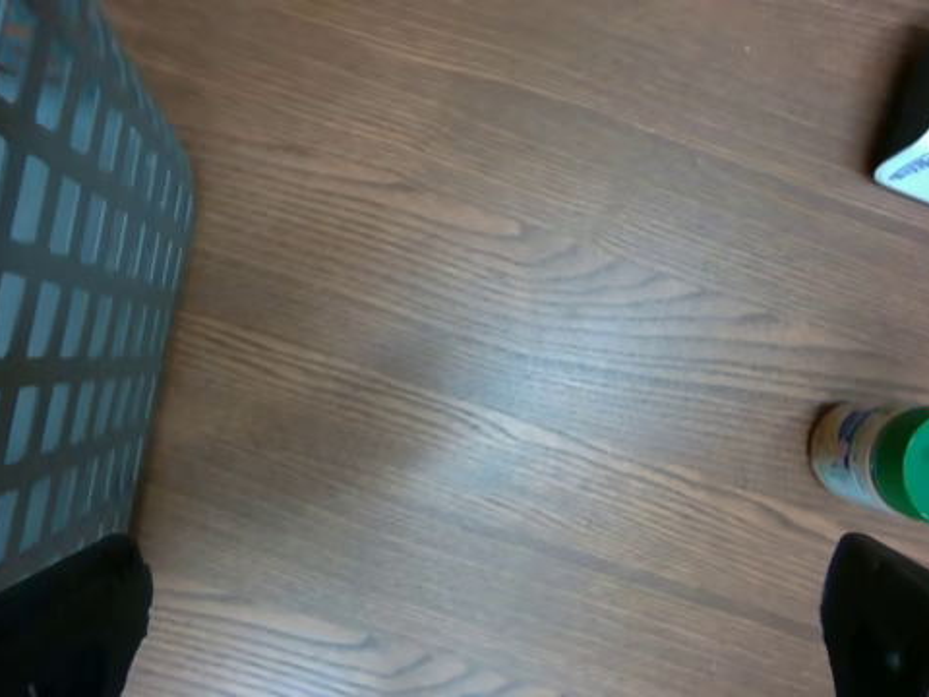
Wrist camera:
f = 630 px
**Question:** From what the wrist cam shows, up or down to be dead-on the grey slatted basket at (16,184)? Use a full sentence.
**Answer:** The gripper, to aim squarely at the grey slatted basket, must move in the image up.

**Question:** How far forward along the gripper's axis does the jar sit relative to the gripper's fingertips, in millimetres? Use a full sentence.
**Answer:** Along the gripper's pointing direction, the jar lies ahead of the fingertips by 211 mm.

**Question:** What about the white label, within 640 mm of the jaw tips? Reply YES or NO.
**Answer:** YES

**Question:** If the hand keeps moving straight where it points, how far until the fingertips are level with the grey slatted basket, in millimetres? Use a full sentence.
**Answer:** Measured along the approach axis, the fingertips are short of the grey slatted basket by 104 mm.

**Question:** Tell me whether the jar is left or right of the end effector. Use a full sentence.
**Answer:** Measured against the claw, the jar lies right.

